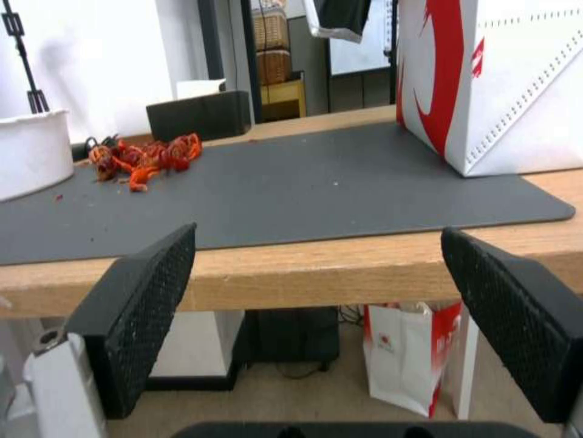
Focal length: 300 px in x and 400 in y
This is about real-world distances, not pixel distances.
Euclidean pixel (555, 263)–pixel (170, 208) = 324 millimeters
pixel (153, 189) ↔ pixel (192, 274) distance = 235 millimeters
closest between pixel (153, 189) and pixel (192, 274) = pixel (192, 274)
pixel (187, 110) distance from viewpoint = 689 millimeters
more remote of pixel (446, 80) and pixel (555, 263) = pixel (446, 80)
